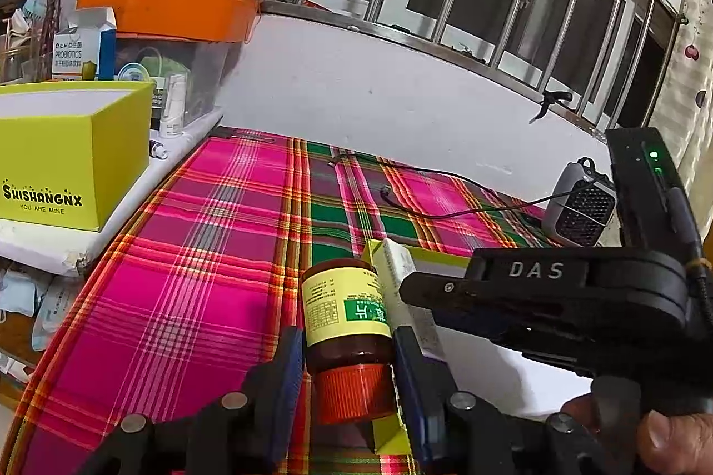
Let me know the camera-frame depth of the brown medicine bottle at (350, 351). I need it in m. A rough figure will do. 0.10 m
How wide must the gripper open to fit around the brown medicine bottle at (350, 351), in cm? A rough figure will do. 3 cm
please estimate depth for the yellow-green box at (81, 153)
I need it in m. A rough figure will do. 0.18 m
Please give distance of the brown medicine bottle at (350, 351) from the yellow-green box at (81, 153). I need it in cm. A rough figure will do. 23 cm
